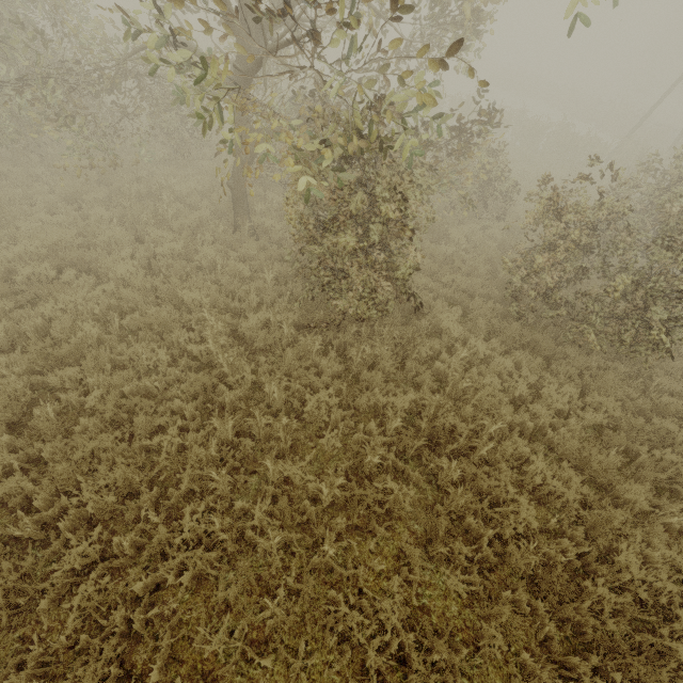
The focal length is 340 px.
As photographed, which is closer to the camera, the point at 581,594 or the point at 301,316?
the point at 581,594

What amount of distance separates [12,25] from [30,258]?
6896 mm

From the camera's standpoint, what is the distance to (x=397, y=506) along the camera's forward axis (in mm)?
4953

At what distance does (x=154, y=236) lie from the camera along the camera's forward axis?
27.6 feet

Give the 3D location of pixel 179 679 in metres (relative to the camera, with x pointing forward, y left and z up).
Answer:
(3.46, 1.64, -3.43)

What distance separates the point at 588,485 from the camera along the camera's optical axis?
231 inches

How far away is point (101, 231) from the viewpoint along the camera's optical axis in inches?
342

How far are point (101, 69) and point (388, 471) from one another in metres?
11.2

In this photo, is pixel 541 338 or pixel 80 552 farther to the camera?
pixel 541 338

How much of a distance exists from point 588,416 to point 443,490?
3.28 metres

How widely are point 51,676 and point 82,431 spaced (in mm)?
2849

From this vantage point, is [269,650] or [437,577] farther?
[437,577]

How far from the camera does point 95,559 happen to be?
4.21m

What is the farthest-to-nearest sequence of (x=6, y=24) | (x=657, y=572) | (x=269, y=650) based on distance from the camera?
(x=6, y=24)
(x=657, y=572)
(x=269, y=650)

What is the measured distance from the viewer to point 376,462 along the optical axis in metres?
5.13

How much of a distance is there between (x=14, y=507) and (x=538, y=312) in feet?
36.3

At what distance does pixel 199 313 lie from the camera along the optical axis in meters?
7.24

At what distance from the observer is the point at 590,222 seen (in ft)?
21.8

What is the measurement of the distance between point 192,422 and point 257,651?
310 centimetres

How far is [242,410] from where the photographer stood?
527cm

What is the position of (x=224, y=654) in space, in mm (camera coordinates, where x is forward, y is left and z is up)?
(3822, 1308, -3506)

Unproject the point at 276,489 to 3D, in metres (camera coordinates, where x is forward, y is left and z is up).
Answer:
(4.91, 0.93, -2.13)

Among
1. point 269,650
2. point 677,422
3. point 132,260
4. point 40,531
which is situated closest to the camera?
point 269,650
